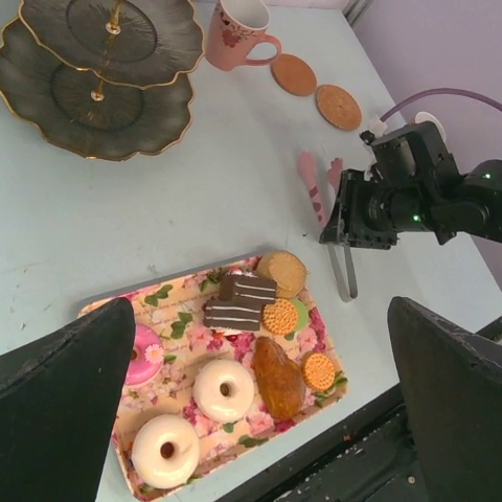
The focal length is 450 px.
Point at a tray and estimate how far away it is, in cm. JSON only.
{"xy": [166, 302], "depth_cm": 53.5}
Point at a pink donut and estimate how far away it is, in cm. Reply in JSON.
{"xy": [141, 368], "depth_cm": 46.4}
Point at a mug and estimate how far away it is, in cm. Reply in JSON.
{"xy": [240, 20], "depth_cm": 68.4}
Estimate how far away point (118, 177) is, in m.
0.57
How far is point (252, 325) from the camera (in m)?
0.54
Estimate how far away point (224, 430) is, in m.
0.51
